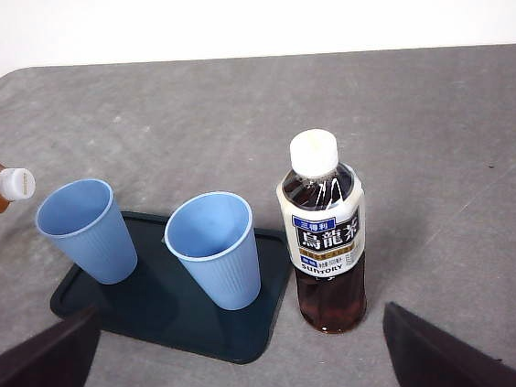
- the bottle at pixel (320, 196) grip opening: 2.2 inches
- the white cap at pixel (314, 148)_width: 1.2 inches
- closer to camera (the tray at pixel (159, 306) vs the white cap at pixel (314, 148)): The white cap
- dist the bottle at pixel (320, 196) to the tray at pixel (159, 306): 9.9 inches
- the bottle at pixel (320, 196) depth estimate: 10.9 inches
